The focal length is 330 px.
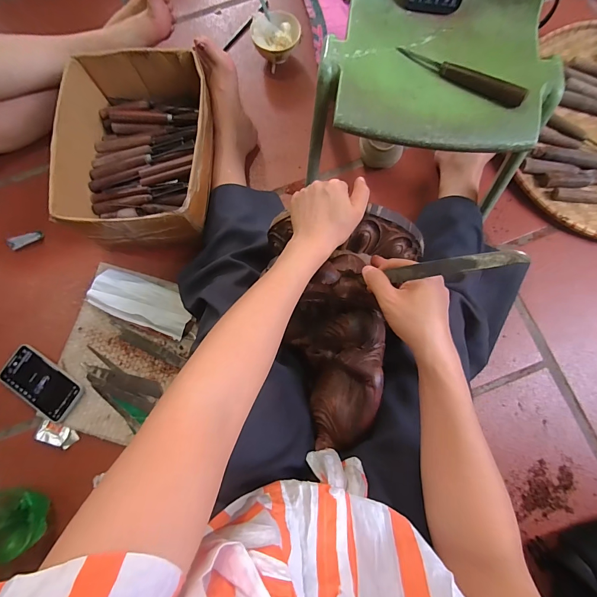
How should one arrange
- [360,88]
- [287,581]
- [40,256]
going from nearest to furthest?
[287,581], [360,88], [40,256]

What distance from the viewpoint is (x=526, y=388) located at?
60.0cm

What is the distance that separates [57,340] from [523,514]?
34.81 inches

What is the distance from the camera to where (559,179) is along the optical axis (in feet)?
2.105

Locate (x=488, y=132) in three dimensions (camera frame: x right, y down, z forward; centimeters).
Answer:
(23.8, -20.7, 41.7)

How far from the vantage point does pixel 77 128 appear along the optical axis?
1.955ft

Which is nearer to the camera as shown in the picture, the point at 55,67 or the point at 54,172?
the point at 54,172

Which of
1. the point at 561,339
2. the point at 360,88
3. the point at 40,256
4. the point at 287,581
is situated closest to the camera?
the point at 287,581

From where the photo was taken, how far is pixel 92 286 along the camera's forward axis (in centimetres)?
62.6

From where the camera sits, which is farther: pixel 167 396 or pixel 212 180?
pixel 212 180

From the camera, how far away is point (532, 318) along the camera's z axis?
0.630m

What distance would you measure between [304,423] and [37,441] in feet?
1.640

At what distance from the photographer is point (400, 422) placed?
0.406 meters

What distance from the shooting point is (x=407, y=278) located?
0.344 m

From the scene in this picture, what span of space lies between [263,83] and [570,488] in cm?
97.4

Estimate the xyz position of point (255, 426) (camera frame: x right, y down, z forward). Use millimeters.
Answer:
(-54, 162, 423)

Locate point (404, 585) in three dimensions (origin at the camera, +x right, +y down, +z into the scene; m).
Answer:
(0.077, 0.210, 0.244)

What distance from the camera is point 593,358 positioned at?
23.60 inches

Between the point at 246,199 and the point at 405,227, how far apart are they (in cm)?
29.9

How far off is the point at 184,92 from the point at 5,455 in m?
0.740

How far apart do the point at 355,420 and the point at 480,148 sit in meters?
0.385

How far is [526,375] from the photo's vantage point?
60.5 cm
